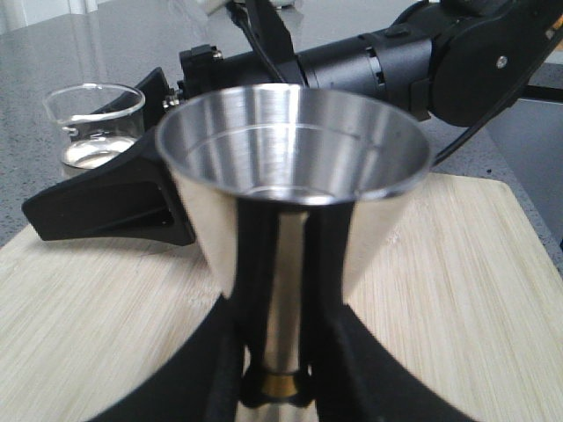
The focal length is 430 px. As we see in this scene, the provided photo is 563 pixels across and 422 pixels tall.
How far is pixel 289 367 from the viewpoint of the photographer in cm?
9.4

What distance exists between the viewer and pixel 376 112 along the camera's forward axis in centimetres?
8.7

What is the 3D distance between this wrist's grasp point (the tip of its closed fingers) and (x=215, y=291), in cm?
9.0

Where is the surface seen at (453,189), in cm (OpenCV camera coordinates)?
(11.6, -0.3, 29.5)

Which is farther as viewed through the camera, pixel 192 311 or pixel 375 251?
pixel 192 311

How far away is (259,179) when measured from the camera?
3.90 inches

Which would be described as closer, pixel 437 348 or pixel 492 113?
pixel 437 348

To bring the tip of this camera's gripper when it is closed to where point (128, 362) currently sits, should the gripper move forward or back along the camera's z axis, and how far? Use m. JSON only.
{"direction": "forward", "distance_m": 0.051}

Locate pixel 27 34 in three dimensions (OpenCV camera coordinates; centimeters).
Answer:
(-35.7, -22.3, 61.5)

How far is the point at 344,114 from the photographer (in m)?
0.092

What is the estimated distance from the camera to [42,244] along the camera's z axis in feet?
0.720

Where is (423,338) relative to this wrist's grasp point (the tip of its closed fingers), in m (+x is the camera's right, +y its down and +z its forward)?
(0.061, 0.029, 0.070)

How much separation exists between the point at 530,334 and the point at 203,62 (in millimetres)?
195

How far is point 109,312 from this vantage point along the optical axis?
0.187 m

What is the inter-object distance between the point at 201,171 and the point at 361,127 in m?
0.034

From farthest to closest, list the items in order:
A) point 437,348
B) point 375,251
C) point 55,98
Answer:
1. point 55,98
2. point 437,348
3. point 375,251

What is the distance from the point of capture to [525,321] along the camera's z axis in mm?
199

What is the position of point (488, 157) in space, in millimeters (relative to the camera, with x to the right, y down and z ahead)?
(182, -31, 385)

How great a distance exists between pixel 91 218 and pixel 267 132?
138mm

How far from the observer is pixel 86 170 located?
22.6 centimetres

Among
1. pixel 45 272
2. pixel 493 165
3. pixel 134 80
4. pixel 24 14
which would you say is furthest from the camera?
pixel 24 14

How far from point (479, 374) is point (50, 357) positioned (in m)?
0.167

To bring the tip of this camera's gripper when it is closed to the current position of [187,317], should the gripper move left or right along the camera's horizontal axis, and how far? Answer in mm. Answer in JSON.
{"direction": "left", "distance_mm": 40}

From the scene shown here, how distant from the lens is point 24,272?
0.665 feet

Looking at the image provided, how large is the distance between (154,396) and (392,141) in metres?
0.060

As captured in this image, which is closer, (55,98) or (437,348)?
(437,348)

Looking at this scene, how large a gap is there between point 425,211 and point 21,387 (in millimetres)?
222
